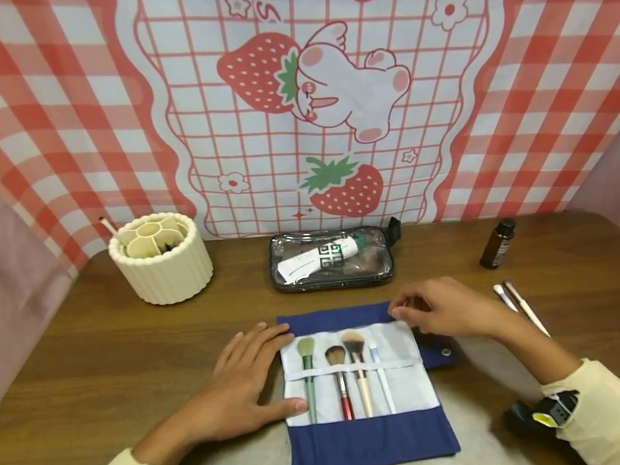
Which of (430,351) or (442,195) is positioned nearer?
(430,351)

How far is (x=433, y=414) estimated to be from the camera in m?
0.394

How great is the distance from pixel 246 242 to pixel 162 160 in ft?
0.737

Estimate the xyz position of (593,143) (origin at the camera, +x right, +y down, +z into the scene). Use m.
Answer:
(0.489, -0.171, 0.582)

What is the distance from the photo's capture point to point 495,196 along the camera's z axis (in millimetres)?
659

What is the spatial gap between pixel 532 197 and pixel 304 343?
538 millimetres

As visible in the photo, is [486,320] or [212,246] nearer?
[486,320]

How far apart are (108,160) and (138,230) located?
4.97 inches

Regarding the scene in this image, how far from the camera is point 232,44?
41.6 centimetres

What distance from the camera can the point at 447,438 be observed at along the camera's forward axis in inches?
14.74

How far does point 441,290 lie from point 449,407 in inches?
6.19

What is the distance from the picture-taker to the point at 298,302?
1.788 feet

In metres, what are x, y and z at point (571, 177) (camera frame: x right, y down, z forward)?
(0.490, -0.115, 0.631)

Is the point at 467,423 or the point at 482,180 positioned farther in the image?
the point at 482,180

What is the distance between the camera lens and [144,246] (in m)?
0.494

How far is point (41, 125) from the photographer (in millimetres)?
482

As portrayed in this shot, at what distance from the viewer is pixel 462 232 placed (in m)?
0.668

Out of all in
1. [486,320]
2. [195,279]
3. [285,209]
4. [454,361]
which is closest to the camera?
[486,320]

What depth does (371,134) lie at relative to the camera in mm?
516

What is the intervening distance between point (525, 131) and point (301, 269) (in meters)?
0.450

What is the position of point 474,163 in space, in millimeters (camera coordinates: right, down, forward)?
(290, -136, 601)

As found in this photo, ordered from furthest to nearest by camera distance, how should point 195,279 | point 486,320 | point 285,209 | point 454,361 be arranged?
1. point 285,209
2. point 195,279
3. point 454,361
4. point 486,320

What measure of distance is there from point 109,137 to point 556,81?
2.156 ft
